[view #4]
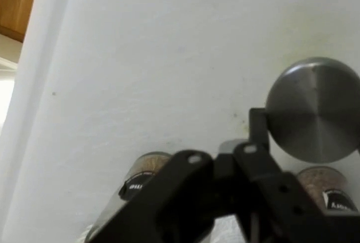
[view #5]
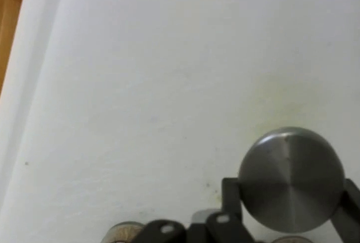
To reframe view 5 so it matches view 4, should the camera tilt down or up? Down.
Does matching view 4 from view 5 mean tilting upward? No.
